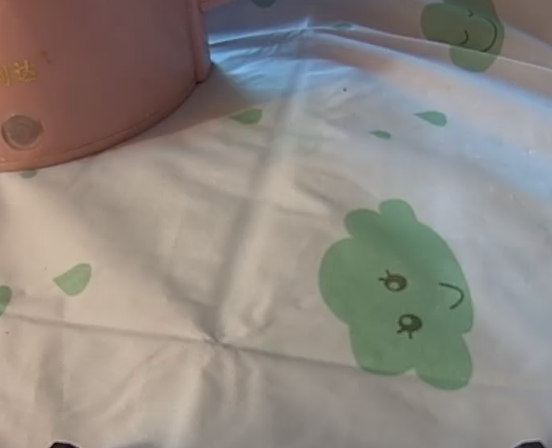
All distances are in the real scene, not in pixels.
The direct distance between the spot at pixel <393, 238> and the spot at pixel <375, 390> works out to 53mm.
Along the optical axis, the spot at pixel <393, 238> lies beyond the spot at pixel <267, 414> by 40mm.
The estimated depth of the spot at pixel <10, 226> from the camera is 165mm.
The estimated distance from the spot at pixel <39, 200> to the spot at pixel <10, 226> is 15mm.
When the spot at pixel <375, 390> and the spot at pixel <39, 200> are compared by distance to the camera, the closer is the spot at pixel <375, 390>.
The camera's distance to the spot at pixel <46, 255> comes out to 153mm.
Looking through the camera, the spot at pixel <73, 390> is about 118mm away.
